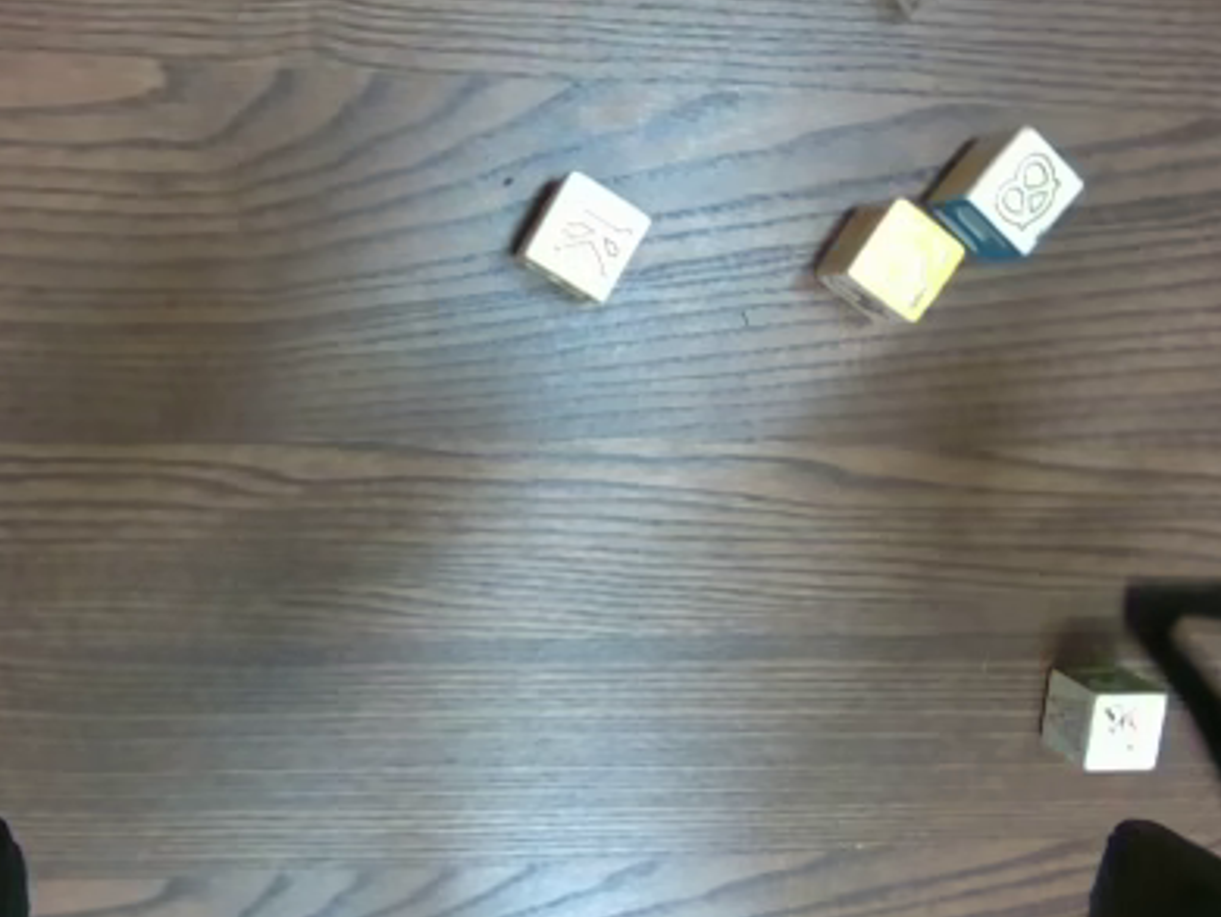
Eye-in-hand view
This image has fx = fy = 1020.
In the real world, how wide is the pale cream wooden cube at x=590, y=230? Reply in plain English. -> My estimate is 3.0 cm.
